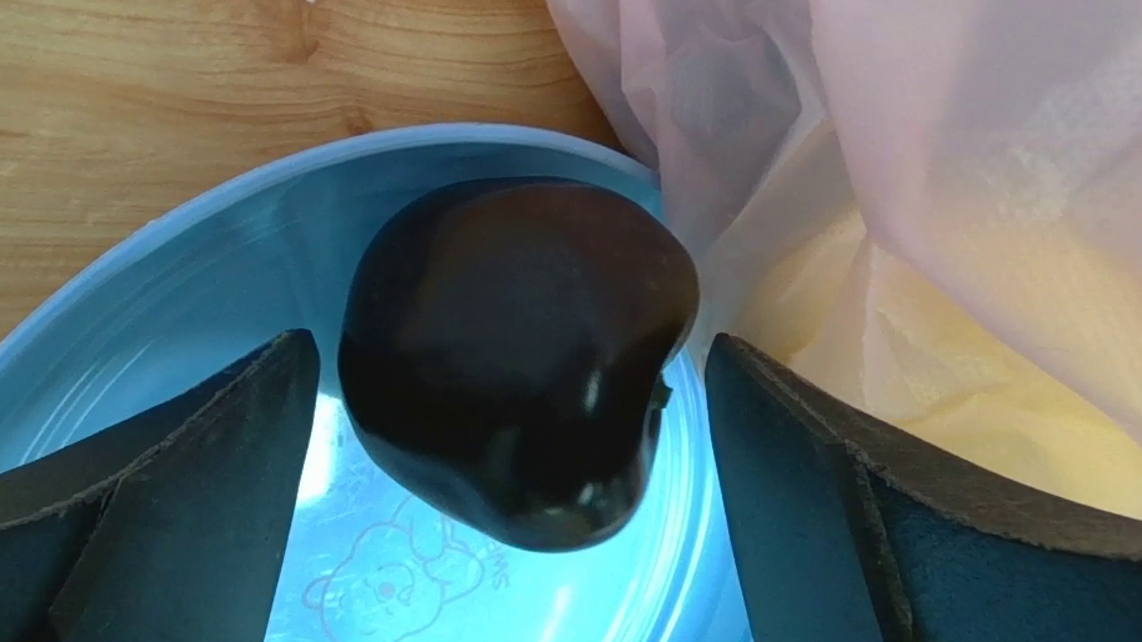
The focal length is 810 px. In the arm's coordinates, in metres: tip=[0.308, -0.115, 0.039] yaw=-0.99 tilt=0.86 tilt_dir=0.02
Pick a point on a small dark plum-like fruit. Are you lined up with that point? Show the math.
Small dark plum-like fruit: pixel (522, 294)
Spot straight below the gripper: (510, 359)
Error right in the image ≈ -0.014 m
Error up in the image ≈ 0.019 m
Image right, in the arm's axes = (cos(yaw), sin(yaw)) = (cos(-0.99), sin(-0.99)) = (0.549, -0.836)
Image up, in the arm's axes = (-sin(yaw), cos(yaw)) = (0.836, 0.549)
Move = error right · image right + error up · image up = -0.014 · (0.549, -0.836) + 0.019 · (0.836, 0.549) = (0.008, 0.022) m
New position = tip + move = (0.308, -0.115) + (0.008, 0.022) = (0.316, -0.093) m
Distance to move = √(0.008² + 0.022²) = 0.023 m
Lined up (within 0.02 m)? 0.023 ≥ 0.02, so no
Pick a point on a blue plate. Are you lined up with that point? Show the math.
Blue plate: pixel (422, 612)
Spot straight below the gripper: (510, 359)
Error right in the image ≈ -0.004 m
Error up in the image ≈ -0.069 m
Image right, in the arm's axes = (cos(yaw), sin(yaw)) = (cos(-0.99), sin(-0.99)) = (0.549, -0.836)
Image up, in the arm's axes = (-sin(yaw), cos(yaw)) = (0.836, 0.549)
Move = error right · image right + error up · image up = -0.004 · (0.549, -0.836) + (-0.069) · (0.836, 0.549) = (-0.060, -0.035) m
New position = tip + move = (0.308, -0.115) + (-0.060, -0.035) = (0.248, -0.150) m
Distance to move = √((-0.060)² + (-0.035)²) = 0.069 m
Lined up (within 0.02 m)? 0.069 ≥ 0.02, so no
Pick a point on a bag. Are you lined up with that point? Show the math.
Bag: pixel (928, 13)
Spot straight below the gripper: (510, 359)
Error right in the image ≈ 0.022 m
Error up in the image ≈ 0.057 m
Image right, in the arm's axes = (cos(yaw), sin(yaw)) = (cos(-0.99), sin(-0.99)) = (0.549, -0.836)
Image up, in the arm's axes = (-sin(yaw), cos(yaw)) = (0.836, 0.549)
Move = error right · image right + error up · image up = 0.022 · (0.549, -0.836) + 0.057 · (0.836, 0.549) = (0.060, 0.013) m
New position = tip + move = (0.308, -0.115) + (0.060, 0.013) = (0.368, -0.102) m
Distance to move = √(0.060² + 0.013²) = 0.061 m
Lined up (within 0.02 m)? 0.061 ≥ 0.02, so no
